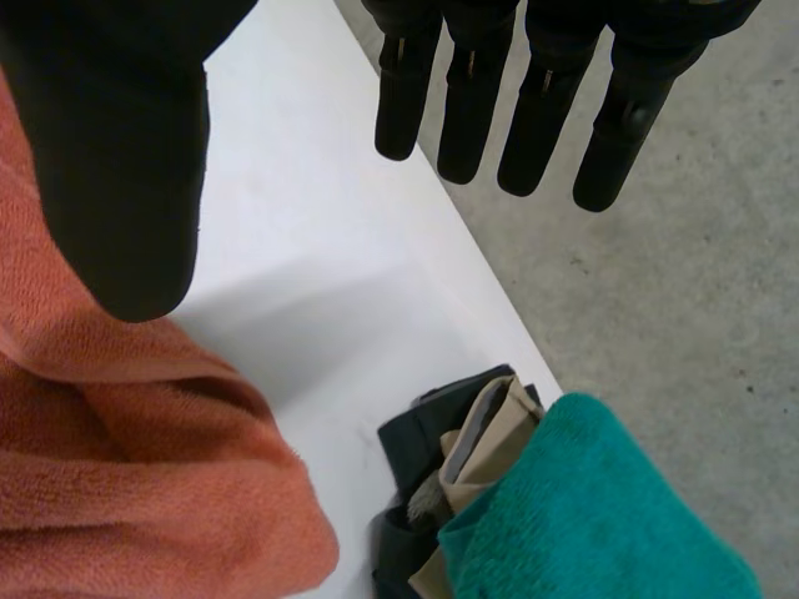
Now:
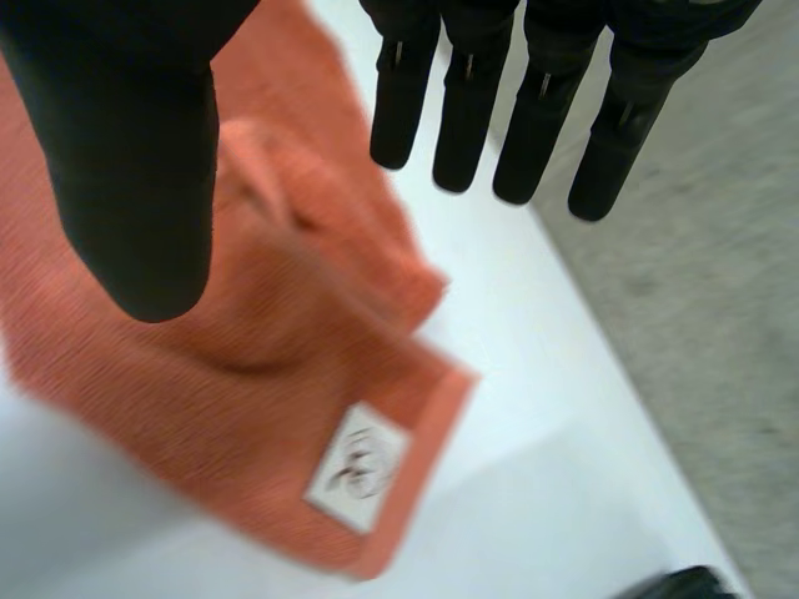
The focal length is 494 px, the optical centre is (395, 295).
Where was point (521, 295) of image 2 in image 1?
[354, 155]
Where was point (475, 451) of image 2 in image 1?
[292, 287]
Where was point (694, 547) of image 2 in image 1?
[514, 359]
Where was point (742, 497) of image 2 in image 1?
[558, 318]
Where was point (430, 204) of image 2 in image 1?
[248, 65]
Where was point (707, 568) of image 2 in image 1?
[508, 366]
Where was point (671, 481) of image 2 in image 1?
[502, 312]
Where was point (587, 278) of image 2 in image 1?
[430, 140]
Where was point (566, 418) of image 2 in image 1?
[393, 261]
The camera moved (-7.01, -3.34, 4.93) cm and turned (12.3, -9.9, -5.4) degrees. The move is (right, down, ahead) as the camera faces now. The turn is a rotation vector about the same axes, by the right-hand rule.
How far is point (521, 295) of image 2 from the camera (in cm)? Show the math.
In image 1: (354, 155)
Lens distortion: small
With the camera's turn undone = (354, 155) rotated by (-12.3, 9.9, 5.4) degrees = (448, 265)
Disparity in x = 448 - 521 = -73 px
Pixels from centre = 448 - 395 = 53 px
Depth = (focal length · move right - pixels from centre · move ahead) / disparity = (494 · (-7.01) - 53 · 4.93) / (-73) = (-3462.94 - 261.29) / (-73) = -3724.23 / (-73) = 51.0 cm
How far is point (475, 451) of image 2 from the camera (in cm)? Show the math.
In image 1: (292, 287)
Lens distortion: small
With the camera's turn undone = (292, 287) rotated by (-12.3, 9.9, 5.4) degrees = (374, 388)
Disparity in x = 374 - 475 = -101 px
Pixels from centre = 374 - 395 = -21 px
Depth = (focal length · move right - pixels from centre · move ahead) / disparity = (494 · (-7.01) - (-21) · 4.93) / (-101) = (-3462.94 - (-103.53)) / (-101) = -3359.41 / (-101) = 33.3 cm
